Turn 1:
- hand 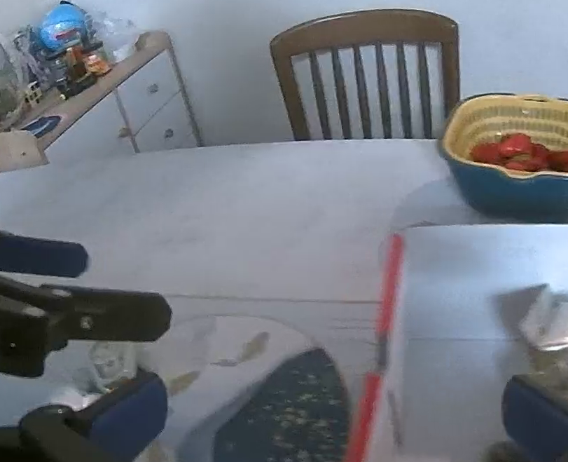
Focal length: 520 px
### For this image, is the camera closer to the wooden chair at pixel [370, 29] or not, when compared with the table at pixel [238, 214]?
no

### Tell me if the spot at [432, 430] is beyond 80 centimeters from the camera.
no

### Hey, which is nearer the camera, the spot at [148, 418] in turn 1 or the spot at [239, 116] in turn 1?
spot at [148, 418] in turn 1

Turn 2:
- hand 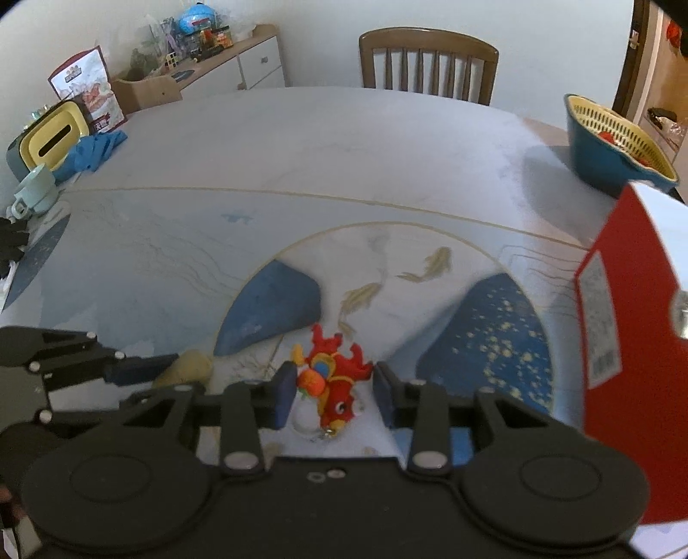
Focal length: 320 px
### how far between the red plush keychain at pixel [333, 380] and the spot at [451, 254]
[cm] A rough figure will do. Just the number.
16

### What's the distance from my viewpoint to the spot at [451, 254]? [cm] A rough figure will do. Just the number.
25

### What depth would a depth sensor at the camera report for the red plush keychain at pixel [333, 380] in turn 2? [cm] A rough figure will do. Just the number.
14

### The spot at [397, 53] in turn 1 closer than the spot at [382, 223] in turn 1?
no

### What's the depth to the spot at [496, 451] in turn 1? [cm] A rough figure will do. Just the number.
30

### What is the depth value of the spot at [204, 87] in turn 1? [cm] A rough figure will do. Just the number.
146

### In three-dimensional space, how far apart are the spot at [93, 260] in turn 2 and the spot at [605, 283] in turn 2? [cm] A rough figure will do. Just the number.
50

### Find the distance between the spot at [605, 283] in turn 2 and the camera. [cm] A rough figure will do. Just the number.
17

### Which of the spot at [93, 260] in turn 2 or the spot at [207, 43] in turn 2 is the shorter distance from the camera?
spot at [93, 260] in turn 2

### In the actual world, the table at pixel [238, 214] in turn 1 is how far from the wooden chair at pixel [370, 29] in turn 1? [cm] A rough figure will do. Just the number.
76

